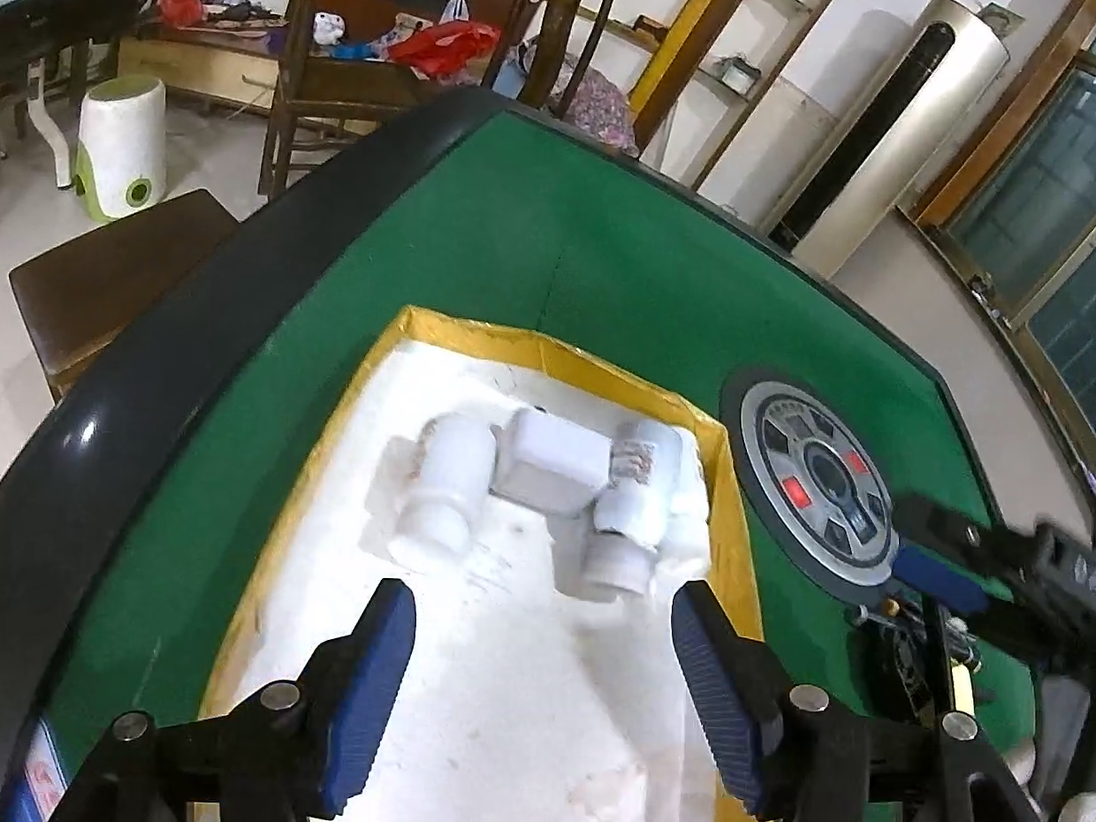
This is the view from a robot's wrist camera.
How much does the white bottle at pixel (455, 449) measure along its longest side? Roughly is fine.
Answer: approximately 0.07 m
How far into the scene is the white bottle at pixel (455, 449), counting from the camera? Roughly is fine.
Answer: approximately 0.22 m
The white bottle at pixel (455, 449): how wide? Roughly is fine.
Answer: approximately 0.03 m
